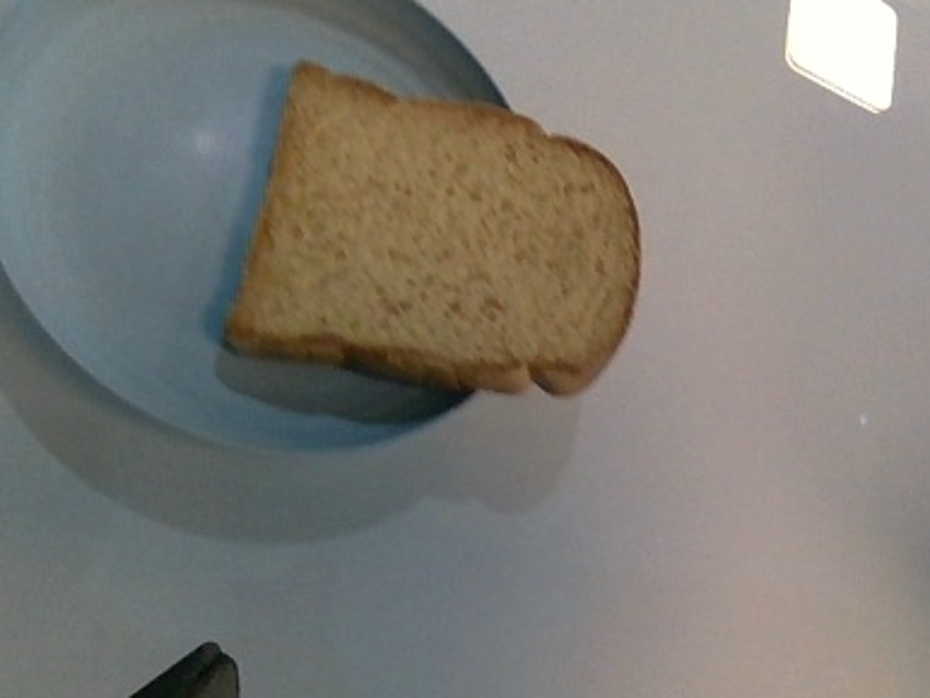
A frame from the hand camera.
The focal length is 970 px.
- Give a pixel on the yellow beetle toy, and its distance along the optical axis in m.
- Not in view.
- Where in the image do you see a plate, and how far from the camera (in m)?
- (112, 193), 0.331 meters
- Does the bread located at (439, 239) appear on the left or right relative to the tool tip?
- Left.
